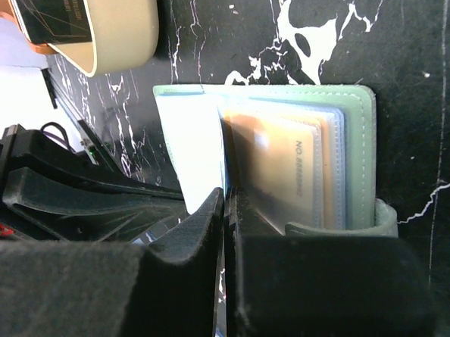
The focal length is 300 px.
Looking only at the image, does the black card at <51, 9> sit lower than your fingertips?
No.
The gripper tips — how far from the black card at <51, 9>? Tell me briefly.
Looks like 21.4 centimetres.
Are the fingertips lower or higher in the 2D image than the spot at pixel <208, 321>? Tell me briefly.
In the 2D image, the fingertips appear higher than the spot at pixel <208, 321>.
